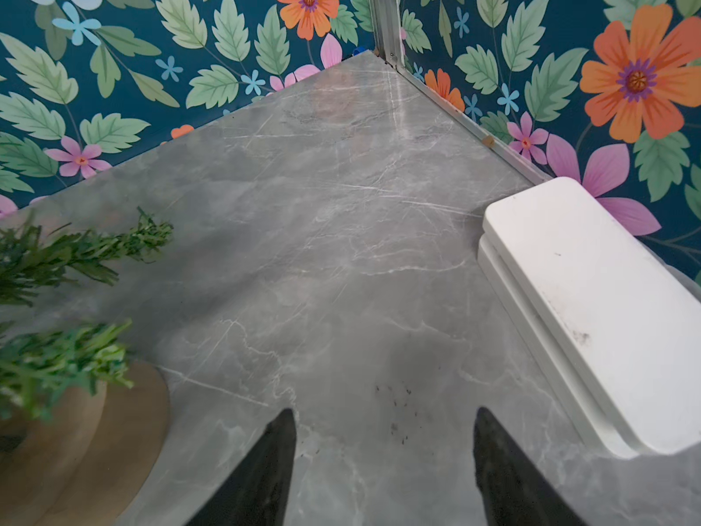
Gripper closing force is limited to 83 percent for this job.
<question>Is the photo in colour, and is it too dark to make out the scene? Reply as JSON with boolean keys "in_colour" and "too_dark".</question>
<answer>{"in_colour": true, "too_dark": false}</answer>
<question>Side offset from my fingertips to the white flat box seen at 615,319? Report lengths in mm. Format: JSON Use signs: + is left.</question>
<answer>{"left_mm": -122}</answer>
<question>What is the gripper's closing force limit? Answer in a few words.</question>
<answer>83 percent</answer>
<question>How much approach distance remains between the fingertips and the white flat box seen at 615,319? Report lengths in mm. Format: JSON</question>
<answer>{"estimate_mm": 61}</answer>
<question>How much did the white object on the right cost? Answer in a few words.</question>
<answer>Can't tell from the photo.</answer>
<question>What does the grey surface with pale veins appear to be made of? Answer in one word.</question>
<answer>Marble</answer>
